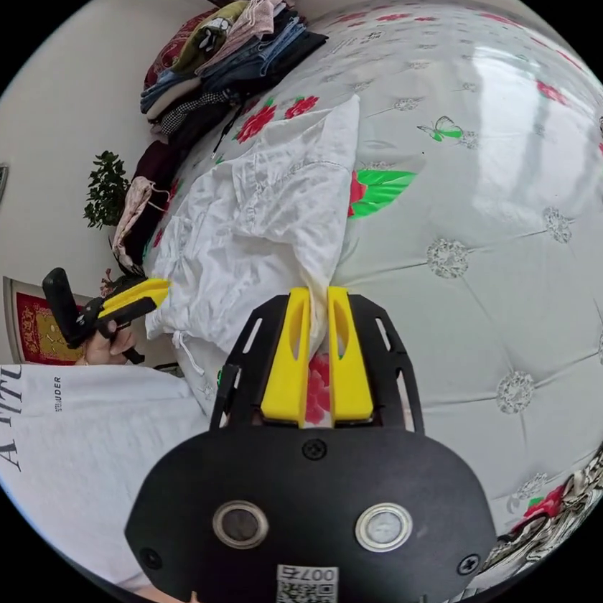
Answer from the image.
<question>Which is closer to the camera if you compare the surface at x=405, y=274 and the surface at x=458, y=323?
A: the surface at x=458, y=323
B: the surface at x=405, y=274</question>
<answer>A</answer>
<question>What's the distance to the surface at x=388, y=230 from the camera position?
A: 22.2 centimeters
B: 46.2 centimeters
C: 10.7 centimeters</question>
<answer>A</answer>
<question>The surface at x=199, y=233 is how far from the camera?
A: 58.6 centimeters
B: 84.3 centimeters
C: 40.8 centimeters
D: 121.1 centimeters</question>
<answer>C</answer>
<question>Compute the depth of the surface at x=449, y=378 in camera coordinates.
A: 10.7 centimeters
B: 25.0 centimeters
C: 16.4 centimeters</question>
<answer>C</answer>
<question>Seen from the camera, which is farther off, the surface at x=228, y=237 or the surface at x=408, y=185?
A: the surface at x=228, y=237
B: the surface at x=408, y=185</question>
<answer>A</answer>
